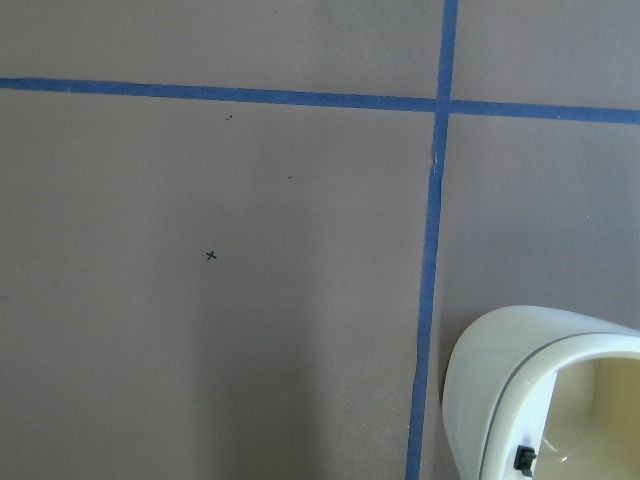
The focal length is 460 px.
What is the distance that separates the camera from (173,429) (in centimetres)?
36.2

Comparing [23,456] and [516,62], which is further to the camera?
[23,456]

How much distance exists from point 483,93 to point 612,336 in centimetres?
20.2

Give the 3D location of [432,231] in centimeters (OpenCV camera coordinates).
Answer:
(8.4, -0.5, 34.9)

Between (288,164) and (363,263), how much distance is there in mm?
95

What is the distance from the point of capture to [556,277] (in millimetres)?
345

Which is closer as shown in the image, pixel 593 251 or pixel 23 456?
pixel 593 251

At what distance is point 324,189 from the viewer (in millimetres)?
352

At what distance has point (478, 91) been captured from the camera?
0.345 metres

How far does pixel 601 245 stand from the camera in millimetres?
343

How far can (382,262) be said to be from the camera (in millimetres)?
351

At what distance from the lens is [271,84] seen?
0.353m

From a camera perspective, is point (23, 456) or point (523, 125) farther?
point (23, 456)

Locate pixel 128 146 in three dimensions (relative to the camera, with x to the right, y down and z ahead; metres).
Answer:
(-0.150, -0.071, 0.359)

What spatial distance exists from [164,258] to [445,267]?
0.216 m

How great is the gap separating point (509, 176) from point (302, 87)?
0.555ft

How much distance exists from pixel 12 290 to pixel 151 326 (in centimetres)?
11.6

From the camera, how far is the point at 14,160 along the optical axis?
14.34 inches

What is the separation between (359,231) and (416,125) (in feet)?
0.297

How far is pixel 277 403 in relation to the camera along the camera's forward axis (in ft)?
1.174

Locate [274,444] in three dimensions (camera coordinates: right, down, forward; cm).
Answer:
(-3.6, 16.0, 35.9)
